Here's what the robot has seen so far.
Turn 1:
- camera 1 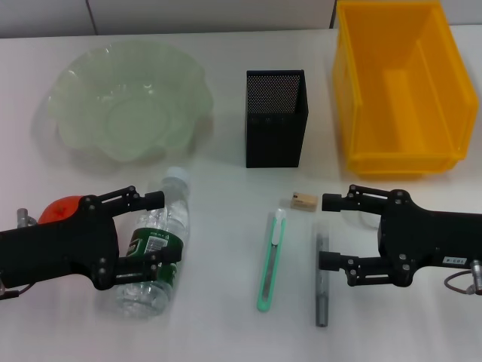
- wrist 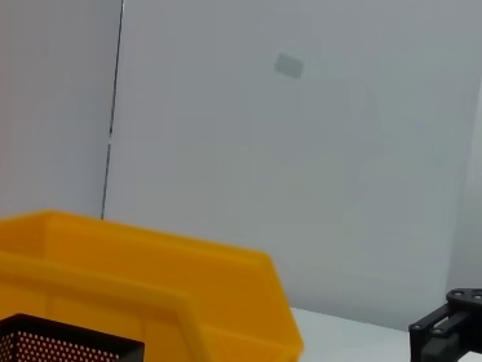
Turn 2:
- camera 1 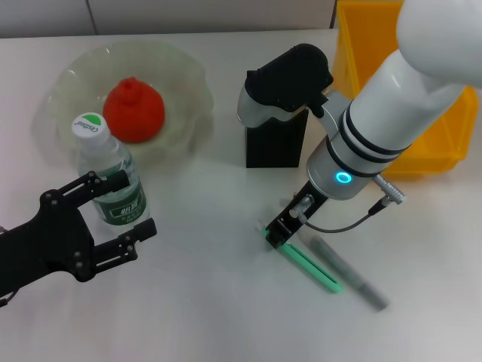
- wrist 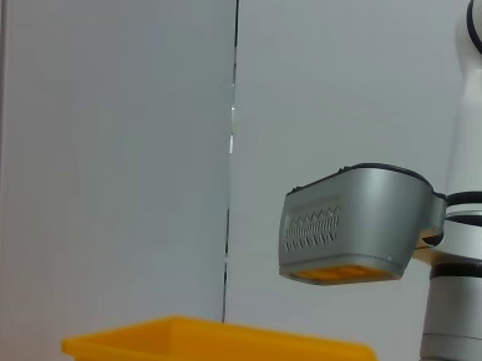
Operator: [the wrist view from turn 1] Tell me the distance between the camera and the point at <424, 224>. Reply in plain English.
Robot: Depth: 0.866 meters.
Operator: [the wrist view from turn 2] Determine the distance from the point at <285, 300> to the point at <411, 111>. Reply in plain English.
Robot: Approximately 0.280 meters.
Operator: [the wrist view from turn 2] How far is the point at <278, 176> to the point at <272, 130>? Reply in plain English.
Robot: Straight line: 0.060 meters.
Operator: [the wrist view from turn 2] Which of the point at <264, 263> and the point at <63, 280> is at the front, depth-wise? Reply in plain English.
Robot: I'd say the point at <63, 280>.
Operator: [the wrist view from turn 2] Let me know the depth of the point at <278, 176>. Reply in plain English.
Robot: Depth: 0.965 meters.
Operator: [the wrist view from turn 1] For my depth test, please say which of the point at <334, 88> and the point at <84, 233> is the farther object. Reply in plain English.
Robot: The point at <334, 88> is more distant.
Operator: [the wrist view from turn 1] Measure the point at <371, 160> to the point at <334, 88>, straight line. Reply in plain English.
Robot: Just about 0.090 meters.
